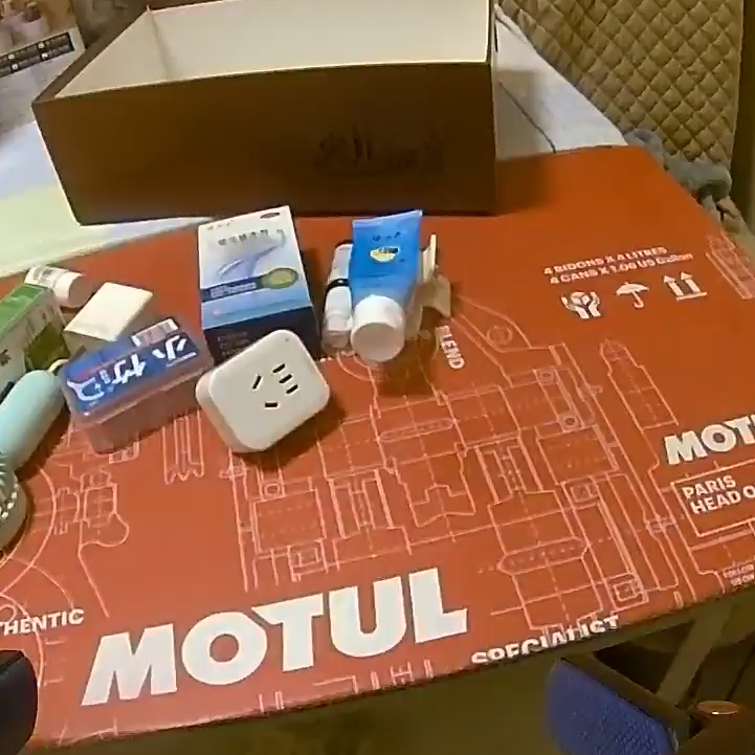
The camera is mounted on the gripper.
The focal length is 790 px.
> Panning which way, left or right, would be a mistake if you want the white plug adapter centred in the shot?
right
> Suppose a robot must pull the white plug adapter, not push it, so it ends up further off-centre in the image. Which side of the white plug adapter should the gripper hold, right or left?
left
